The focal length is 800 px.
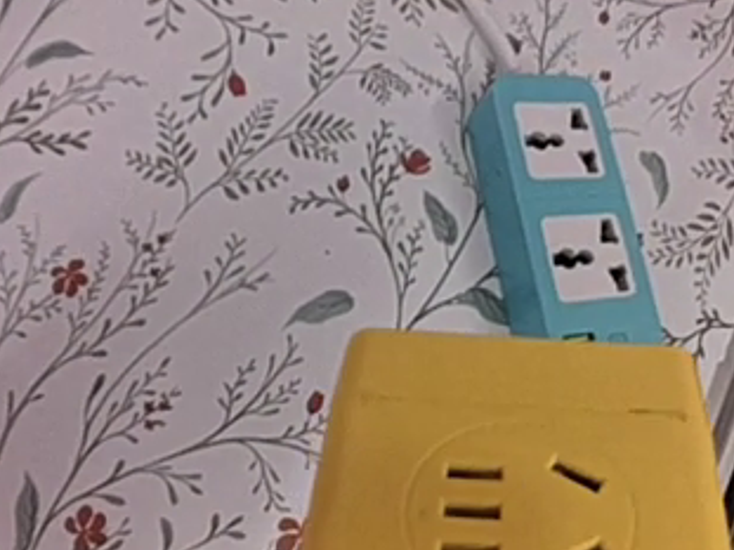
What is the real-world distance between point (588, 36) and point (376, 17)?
0.106 metres

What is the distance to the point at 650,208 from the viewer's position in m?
0.344

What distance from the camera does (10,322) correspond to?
0.271 meters

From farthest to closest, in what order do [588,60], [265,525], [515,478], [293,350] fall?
[588,60], [293,350], [265,525], [515,478]

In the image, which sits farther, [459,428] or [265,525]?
[265,525]

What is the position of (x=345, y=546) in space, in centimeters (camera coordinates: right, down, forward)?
(-0.3, 3.5, 10.0)

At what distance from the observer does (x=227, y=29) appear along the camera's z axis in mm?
328

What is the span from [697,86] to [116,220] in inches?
11.15

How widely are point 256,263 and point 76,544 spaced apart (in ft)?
0.392

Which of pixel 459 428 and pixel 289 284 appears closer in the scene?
pixel 459 428

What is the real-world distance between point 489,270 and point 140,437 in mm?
148

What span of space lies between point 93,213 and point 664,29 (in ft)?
0.953

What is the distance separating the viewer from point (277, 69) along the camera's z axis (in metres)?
0.326

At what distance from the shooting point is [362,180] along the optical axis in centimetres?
31.7

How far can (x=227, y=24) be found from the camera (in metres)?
0.328

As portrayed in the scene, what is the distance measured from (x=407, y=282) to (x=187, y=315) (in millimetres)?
84

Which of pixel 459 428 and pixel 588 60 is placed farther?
pixel 588 60

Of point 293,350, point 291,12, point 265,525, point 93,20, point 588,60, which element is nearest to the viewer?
point 265,525

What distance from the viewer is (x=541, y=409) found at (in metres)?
0.115

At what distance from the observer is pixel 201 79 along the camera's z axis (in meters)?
0.318

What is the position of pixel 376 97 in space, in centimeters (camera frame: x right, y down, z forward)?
(0.3, -7.4, 33.1)

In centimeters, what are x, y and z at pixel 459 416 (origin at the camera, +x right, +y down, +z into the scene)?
(1.3, 2.1, 11.5)

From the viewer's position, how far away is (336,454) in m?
0.112
